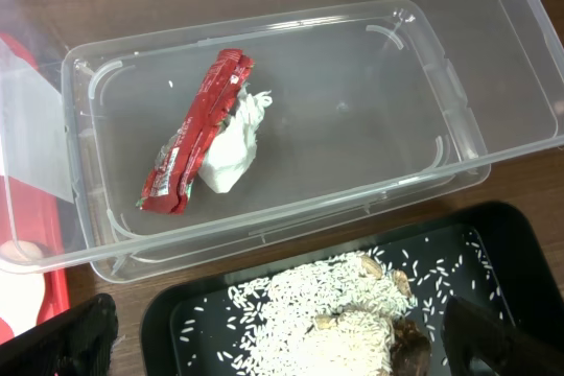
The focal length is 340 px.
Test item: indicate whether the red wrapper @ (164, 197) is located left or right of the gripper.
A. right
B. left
B. left
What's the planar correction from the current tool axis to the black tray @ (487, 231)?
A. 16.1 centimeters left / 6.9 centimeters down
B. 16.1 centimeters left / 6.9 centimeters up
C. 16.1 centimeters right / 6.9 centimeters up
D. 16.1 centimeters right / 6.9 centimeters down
D. 16.1 centimeters right / 6.9 centimeters down
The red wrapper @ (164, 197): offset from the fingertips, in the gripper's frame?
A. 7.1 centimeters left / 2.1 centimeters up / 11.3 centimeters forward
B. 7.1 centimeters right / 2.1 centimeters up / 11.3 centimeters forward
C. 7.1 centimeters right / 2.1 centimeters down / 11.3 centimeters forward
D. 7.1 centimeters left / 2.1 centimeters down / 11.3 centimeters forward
D. 7.1 centimeters left / 2.1 centimeters down / 11.3 centimeters forward
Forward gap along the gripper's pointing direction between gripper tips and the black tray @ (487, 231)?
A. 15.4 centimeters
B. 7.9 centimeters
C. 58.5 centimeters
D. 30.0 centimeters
A. 15.4 centimeters
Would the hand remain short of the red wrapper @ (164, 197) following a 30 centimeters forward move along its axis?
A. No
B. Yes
A. No
